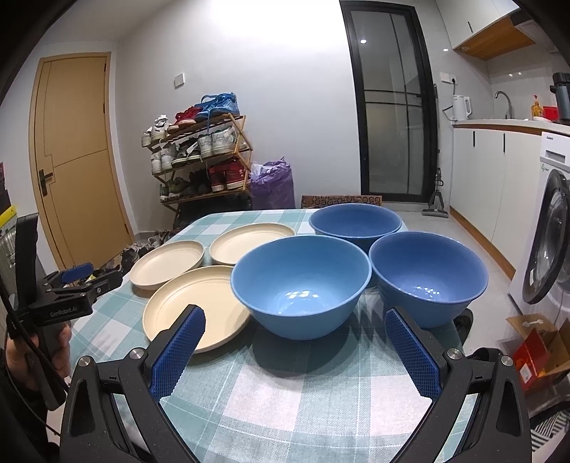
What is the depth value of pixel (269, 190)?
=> about 1.040 meters
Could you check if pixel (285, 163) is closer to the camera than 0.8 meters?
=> no
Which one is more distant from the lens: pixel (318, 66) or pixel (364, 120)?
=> pixel (364, 120)
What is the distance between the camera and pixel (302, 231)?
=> about 0.558 meters
